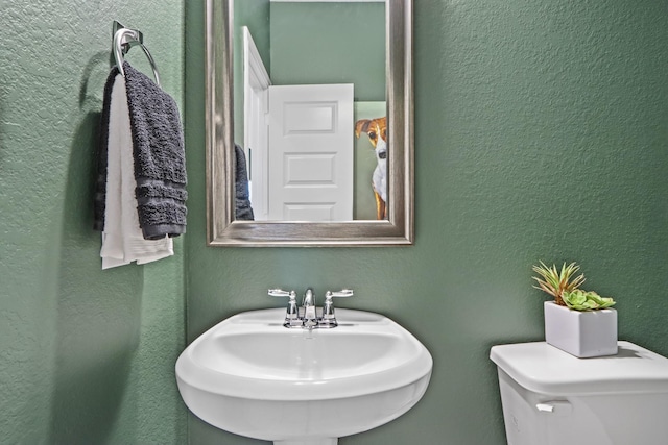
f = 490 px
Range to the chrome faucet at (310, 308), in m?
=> Estimated at 1.292 meters.
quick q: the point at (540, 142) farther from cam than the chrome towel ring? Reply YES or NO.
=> YES
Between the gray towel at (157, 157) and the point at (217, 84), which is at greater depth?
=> It would be the point at (217, 84).
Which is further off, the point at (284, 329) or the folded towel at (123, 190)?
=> My answer is the point at (284, 329).
